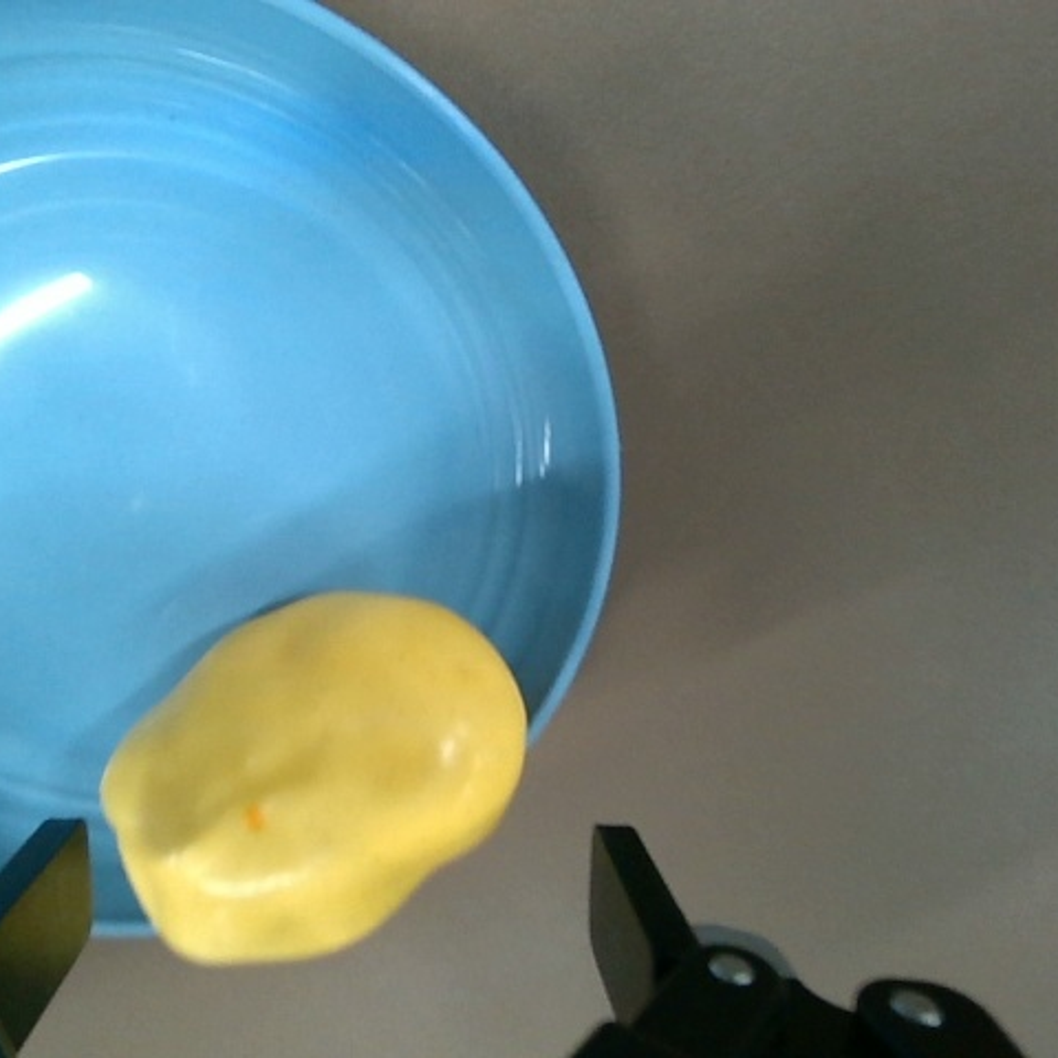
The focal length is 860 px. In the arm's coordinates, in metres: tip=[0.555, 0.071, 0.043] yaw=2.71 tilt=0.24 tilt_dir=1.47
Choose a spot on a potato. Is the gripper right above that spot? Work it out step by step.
Potato: pixel (325, 770)
Going straight down, the gripper lands at: (348, 842)
Offset right in the picture: about -0.004 m
Offset up in the picture: about 0.016 m
Picture right, in the arm's axes = (cos(yaw), sin(yaw)) = (cos(2.71), sin(2.71)) = (-0.908, 0.418)
Picture up, in the arm's axes = (-sin(yaw), cos(yaw)) = (-0.418, -0.908)
Move = offset right * picture right + offset up * picture up = -0.004 * (-0.908, 0.418) + 0.016 * (-0.418, -0.908) = (-0.003, -0.016) m
Target = tip + move = (0.555, 0.071) + (-0.003, -0.016) = (0.552, 0.055) m
Length of the move = sqrt((-0.003)^2 + (-0.016)^2) = 0.016 m
Lined up (within 0.02 m)? 0.016 < 0.02, so yes
